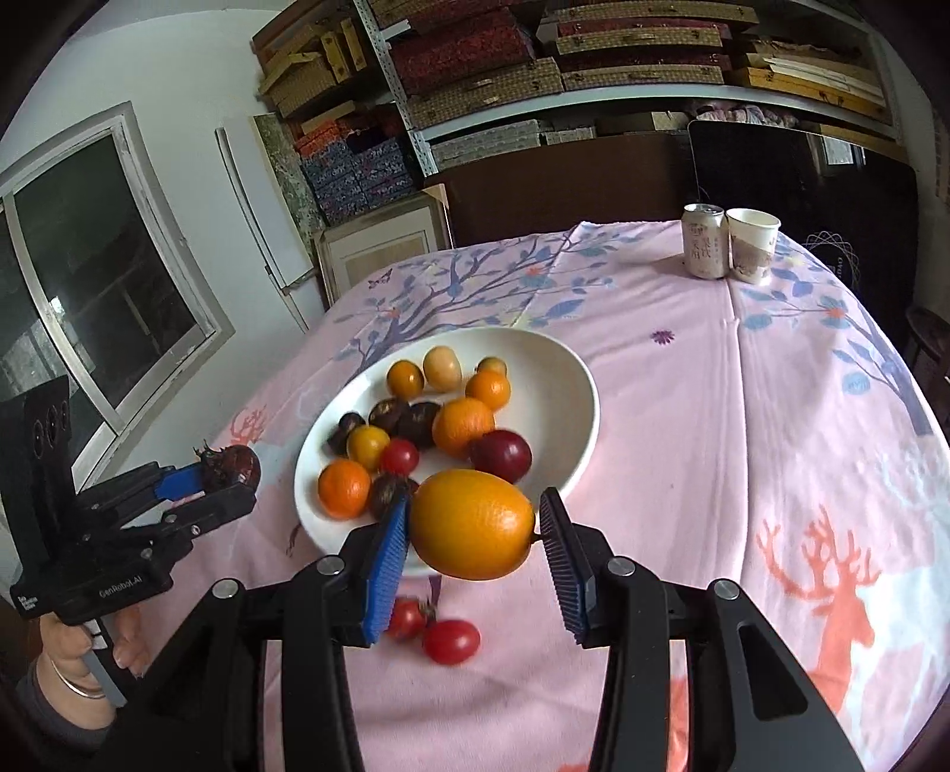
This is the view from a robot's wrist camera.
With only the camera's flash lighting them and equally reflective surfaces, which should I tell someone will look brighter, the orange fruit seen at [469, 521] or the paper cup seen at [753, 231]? The orange fruit.
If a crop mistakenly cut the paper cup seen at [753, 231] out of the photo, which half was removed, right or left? Right.
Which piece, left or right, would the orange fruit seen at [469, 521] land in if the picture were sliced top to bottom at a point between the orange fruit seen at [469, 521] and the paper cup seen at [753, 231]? Left.
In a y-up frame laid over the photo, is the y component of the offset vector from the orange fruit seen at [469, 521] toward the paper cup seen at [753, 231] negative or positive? Positive.
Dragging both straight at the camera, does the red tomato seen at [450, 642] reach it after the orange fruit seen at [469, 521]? Yes.
